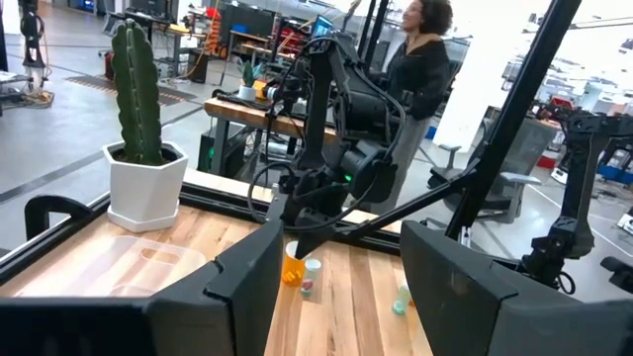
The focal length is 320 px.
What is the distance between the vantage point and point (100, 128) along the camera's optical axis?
3.19 meters

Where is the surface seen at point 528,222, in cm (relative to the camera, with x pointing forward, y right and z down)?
(332.2, 219.9, 44.3)

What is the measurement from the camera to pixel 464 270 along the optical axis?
71 mm

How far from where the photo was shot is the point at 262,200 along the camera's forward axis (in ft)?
2.60

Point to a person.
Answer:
[420,59]

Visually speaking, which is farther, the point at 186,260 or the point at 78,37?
the point at 78,37

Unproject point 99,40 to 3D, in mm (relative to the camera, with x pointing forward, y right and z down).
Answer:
(5275, -3652, -2343)

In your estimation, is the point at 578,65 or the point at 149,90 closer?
the point at 149,90

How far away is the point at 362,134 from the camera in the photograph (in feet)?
1.56

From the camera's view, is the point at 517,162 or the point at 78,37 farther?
the point at 78,37

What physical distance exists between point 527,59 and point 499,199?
1924 mm

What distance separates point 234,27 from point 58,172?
336.2cm

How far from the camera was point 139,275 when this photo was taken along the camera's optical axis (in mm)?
504

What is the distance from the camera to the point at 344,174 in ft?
1.64

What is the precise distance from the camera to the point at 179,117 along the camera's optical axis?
3.84 meters

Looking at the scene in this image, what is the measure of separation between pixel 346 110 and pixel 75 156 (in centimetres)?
289.2

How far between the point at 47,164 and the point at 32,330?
304.5 centimetres

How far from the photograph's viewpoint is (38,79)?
347.6 centimetres
